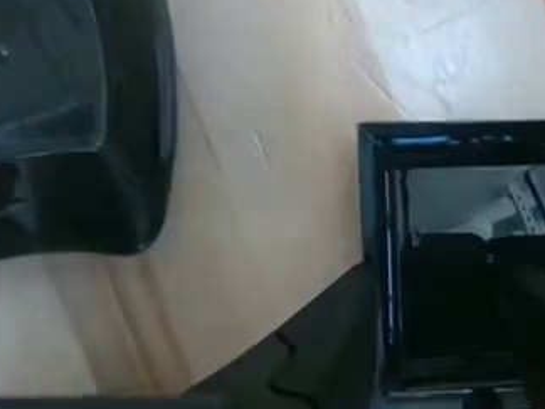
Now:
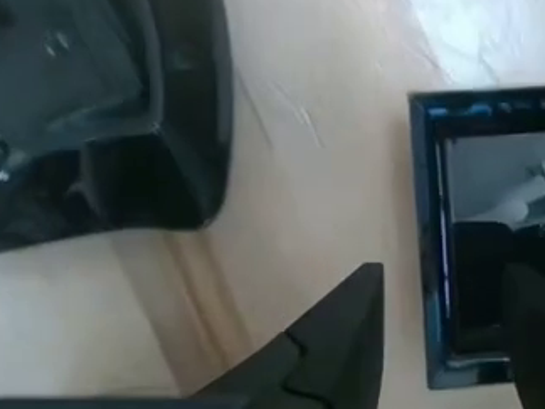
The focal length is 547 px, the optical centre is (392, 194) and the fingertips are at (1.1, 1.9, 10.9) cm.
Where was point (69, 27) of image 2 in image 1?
[11, 38]
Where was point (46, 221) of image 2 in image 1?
out of view
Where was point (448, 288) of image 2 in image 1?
[391, 319]
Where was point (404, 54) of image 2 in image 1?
[357, 81]
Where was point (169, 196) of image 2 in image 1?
[107, 217]
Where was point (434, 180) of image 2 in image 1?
[382, 211]
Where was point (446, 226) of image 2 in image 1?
[393, 256]
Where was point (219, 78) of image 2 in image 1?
[162, 96]
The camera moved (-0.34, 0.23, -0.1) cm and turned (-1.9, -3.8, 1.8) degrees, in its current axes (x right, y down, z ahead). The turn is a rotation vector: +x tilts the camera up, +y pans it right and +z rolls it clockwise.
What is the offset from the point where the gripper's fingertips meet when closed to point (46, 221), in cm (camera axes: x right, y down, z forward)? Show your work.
Match in image 1: out of view, so can't triangulate
Estimated depth ≈ 10.6 cm
Right of the camera = (x - centre x) * depth / focal length = (46 - 392) * 10.6 / 547 = -6.7 cm
Down from the camera = (y - centre y) * depth / focal length = (221 - 194) * 10.6 / 547 = 0.5 cm
From the fingertips = (right, down, depth) - fingertips = (-6.7, 0.5, 10.6) - (1.1, 1.9, 10.9) = (-7.8, -1.4, -0.3) cm
Between the fingers? no
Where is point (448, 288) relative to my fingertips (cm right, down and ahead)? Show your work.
Match in image 1: (391, 319)
Lens distortion: small
Corrected for the turn = (391, 319) rotated by (1.9, 3.8, -1.8) degrees = (431, 300)
Shift in x = 431 - 448 = -17 px
Pixels from centre = 431 - 392 = 39 px
Depth = (focal length * move right - pixels from centre * move ahead) / shift = (547 * (-0.34) - 39 * (-0.1)) / (-17) = (-185.98 - (-3.9)) / (-17) = -182.08 / (-17) = 10.7 cm
Right of the camera = (x - centre x) * depth / focal length = (448 - 392) * 10.7 / 547 = 1.1 cm
Down from the camera = (y - centre y) * depth / focal length = (288 - 194) * 10.7 / 547 = 1.8 cm
From the fingertips = (right, down, depth) - fingertips = (1.1, 1.8, 10.7) - (1.1, 1.9, 10.9) = (0.0, -0.1, -0.2) cm
Between the fingers? yes
